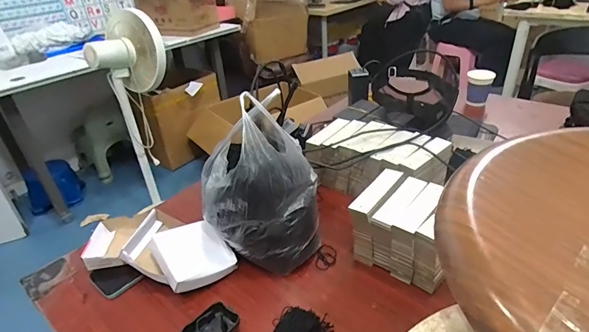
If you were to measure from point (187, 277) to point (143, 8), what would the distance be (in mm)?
1822

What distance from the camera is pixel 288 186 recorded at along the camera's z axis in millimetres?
534

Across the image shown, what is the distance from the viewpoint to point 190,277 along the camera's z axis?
544mm

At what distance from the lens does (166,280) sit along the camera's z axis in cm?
55.6

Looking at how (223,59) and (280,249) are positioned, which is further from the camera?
(223,59)

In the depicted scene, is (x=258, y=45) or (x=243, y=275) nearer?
(x=243, y=275)

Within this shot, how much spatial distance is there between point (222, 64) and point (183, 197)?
1.806 metres

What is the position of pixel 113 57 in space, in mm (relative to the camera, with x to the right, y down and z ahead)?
(-693, -415, 1410)

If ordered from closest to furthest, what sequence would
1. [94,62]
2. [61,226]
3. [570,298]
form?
[570,298]
[94,62]
[61,226]

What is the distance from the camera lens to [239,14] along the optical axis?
2442 mm

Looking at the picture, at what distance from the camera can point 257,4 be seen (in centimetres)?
229.5

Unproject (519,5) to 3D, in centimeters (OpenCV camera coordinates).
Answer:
(133.8, -95.0, 219.0)

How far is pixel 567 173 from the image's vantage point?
268 millimetres

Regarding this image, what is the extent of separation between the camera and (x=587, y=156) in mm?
278

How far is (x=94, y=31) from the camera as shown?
7.129ft

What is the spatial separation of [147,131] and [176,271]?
1251 mm

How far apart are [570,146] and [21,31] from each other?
2.488 metres

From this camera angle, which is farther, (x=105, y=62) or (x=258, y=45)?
(x=258, y=45)

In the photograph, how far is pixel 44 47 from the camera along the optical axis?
1833mm

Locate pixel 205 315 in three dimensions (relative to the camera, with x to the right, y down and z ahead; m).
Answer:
(-0.121, 0.204, 0.502)

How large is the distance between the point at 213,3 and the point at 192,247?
191.0 centimetres

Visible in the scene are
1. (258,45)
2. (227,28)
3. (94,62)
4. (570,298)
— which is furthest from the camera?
(258,45)

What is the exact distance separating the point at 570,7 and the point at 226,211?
2460 mm
